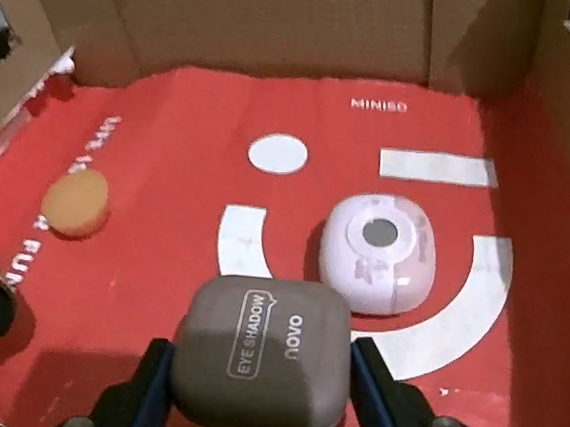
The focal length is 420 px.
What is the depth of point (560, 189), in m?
0.160
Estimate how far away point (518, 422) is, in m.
0.123
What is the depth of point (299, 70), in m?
0.263
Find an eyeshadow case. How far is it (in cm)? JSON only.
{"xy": [263, 361], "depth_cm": 10.5}
